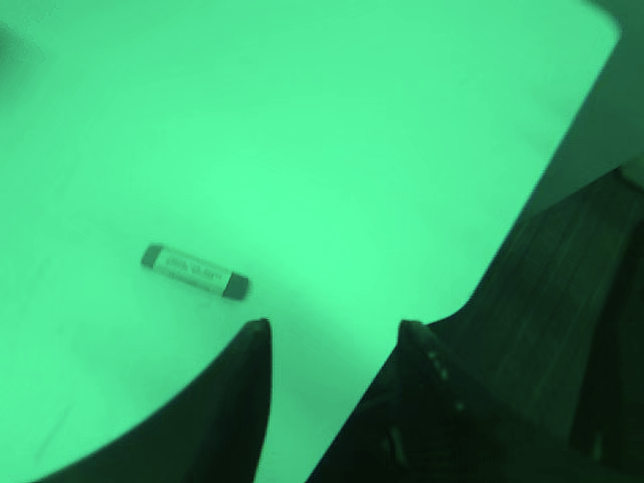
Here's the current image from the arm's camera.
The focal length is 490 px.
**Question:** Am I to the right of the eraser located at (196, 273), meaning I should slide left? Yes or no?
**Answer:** yes

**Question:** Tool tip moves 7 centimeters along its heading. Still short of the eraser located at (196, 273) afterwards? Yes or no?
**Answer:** yes

